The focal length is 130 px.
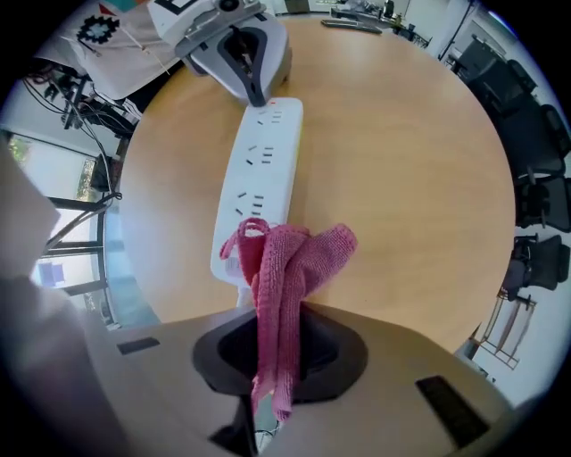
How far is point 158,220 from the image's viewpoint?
0.173m

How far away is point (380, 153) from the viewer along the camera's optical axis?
0.120 metres

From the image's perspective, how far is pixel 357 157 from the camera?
0.125 m

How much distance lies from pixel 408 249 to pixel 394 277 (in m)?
0.035

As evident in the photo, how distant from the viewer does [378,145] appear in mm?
120

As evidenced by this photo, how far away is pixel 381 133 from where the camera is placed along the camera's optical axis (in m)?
0.120

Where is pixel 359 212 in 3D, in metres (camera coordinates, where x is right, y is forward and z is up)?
(0.080, 0.129, 0.022)

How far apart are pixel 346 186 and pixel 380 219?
0.165 ft

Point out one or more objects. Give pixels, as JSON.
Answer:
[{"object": "strip", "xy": [260, 170]}, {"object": "cloth", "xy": [284, 267]}]

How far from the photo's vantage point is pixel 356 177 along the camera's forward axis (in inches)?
4.99

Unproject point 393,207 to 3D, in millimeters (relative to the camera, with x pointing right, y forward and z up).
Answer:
(121, 123, 29)

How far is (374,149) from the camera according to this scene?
12.1 centimetres

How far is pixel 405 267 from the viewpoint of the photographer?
4.85 inches
